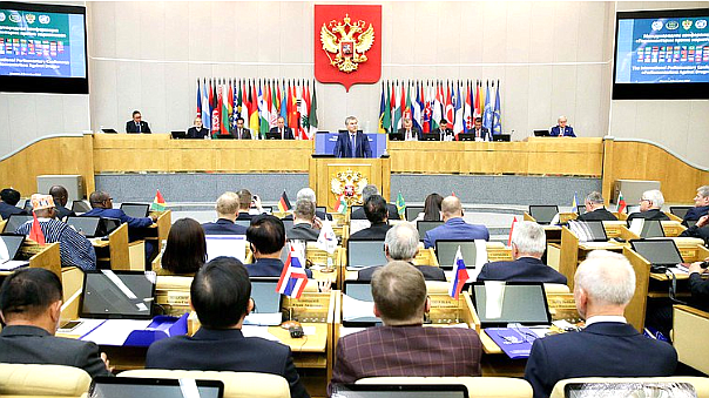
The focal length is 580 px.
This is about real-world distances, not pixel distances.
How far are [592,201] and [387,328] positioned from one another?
5839mm

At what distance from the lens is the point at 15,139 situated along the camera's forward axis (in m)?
13.8

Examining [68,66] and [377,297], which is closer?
[377,297]

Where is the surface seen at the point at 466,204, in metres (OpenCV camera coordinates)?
(2.27, 0.12, 11.71)

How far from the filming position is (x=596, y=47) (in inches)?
567

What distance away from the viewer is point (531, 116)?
14.9 meters

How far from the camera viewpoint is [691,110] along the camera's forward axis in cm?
1359

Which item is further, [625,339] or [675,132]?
[675,132]

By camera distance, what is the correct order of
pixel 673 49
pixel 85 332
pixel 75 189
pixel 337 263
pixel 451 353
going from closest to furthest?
pixel 451 353, pixel 85 332, pixel 337 263, pixel 75 189, pixel 673 49

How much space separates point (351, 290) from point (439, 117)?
36.9ft

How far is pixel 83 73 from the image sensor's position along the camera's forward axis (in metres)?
13.7

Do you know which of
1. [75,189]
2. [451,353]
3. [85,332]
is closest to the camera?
[451,353]

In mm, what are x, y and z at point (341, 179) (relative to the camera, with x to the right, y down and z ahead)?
(-212, -313, 9070)

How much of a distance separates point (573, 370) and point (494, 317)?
136 cm

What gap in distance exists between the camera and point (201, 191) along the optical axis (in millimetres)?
11695

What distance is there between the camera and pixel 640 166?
37.1ft

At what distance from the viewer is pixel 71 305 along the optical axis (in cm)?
347

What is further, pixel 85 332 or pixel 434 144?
pixel 434 144

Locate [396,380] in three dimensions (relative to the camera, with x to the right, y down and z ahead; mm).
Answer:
(130, 567, 1802)

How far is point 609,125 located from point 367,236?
426 inches

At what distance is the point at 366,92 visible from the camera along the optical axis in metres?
14.9

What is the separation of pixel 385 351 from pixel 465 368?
0.33 meters

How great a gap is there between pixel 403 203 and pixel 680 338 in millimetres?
4294
